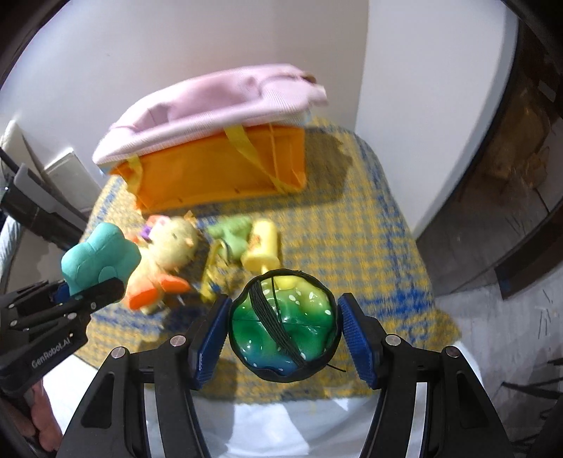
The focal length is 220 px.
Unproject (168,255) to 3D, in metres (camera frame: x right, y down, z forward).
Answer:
(-0.130, 0.015, 0.218)

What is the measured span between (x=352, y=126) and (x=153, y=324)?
55.6cm

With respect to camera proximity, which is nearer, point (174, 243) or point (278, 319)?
point (278, 319)

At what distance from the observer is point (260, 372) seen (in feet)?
0.29

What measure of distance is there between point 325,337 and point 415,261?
21.8 cm

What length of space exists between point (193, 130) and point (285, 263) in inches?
7.41

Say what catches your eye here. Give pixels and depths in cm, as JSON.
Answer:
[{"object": "green ball", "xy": [286, 325], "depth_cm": 9.3}, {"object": "pale green toy", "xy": [231, 234], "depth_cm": 25.6}]

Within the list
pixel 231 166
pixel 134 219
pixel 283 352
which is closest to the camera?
pixel 283 352

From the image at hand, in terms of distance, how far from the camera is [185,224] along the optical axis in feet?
0.80

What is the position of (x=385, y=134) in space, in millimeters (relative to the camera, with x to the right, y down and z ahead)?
(206, -220, 373)

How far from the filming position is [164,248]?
0.713 ft

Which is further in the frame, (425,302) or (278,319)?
(425,302)

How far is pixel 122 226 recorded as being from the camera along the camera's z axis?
1.023 feet

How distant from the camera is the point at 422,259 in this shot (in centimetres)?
25.4

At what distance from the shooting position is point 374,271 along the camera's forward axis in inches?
9.78

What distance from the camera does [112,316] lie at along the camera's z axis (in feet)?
0.75

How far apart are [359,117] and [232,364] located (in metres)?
0.53

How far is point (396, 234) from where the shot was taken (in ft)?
0.88
